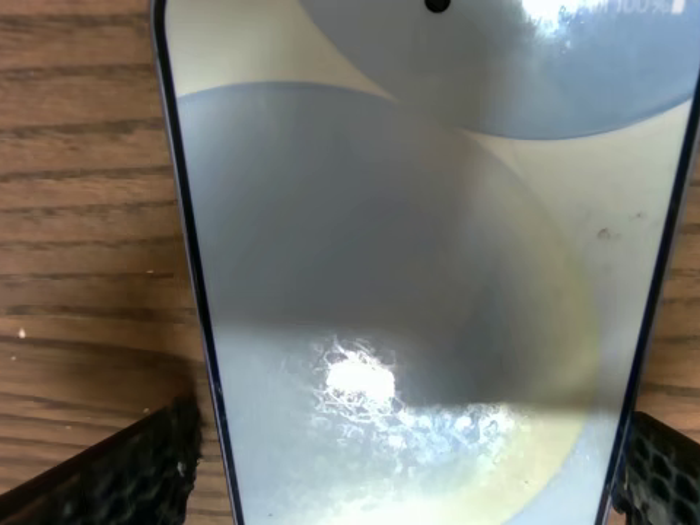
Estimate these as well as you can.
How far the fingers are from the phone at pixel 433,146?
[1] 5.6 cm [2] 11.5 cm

1

